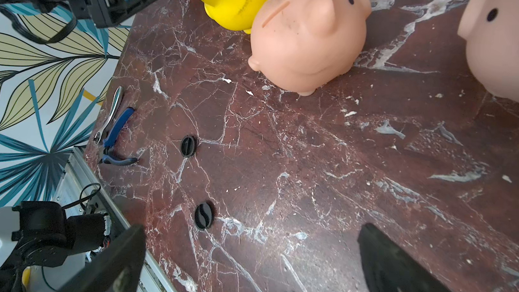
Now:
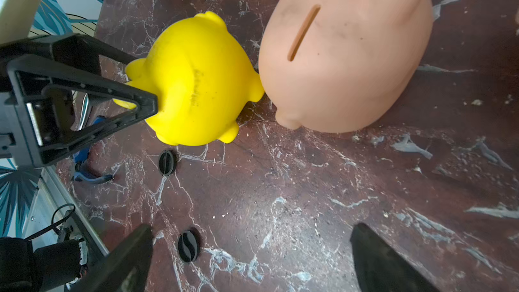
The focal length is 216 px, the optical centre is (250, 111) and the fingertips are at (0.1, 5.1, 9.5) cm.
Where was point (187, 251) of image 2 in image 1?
[202, 220]
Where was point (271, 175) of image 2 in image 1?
[277, 155]
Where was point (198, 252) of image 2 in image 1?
[211, 221]
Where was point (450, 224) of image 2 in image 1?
[416, 188]
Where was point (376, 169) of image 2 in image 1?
[362, 147]
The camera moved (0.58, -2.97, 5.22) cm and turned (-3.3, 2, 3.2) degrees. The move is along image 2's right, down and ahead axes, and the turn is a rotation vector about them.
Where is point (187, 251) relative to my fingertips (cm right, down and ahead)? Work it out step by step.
Match in image 1: (202, 220)
Lens distortion: small
Corrected for the turn = (202, 220) rotated by (3.3, -2, -3.2) degrees = (201, 208)
Shift in y = 208 - 251 = -43 px
Pixels from centre = 208 - 111 = 97 px
Depth = (focal length × move down - pixels from centre × move ahead) / shift = (216 × (-2.97) - 97 × 5.22) / (-43) = (-641.52 - 506.34) / (-43) = -1147.86 / (-43) = 26.7 cm
Right of the camera ≈ -7.8 cm
Down from the camera ≈ 16.2 cm
From the fingertips = (right, down, depth) - fingertips = (-7.8, 16.2, 26.7) - (0.1, 5.1, 9.5) = (-7.9, 11.1, 17.2) cm
Would the fingertips close on that exact spot? no
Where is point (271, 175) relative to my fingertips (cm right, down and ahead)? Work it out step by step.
Match in image 1: (277, 155)
Lens distortion: small
Corrected for the turn = (277, 155) rotated by (3.3, -2, -3.2) degrees = (271, 141)
Shift in y = 141 - 175 = -34 px
Pixels from centre = 141 - 111 = 30 px
Depth = (focal length × move down - pixels from centre × move ahead) / shift = (216 × (-2.97) - 30 × 5.22) / (-34) = (-641.52 - 156.6) / (-34) = -798.12 / (-34) = 23.5 cm
Right of the camera ≈ 2.2 cm
Down from the camera ≈ 6.5 cm
From the fingertips = (right, down, depth) - fingertips = (2.2, 6.5, 23.5) - (0.1, 5.1, 9.5) = (2.1, 1.4, 14.0) cm
Would the fingertips close on that exact spot? no
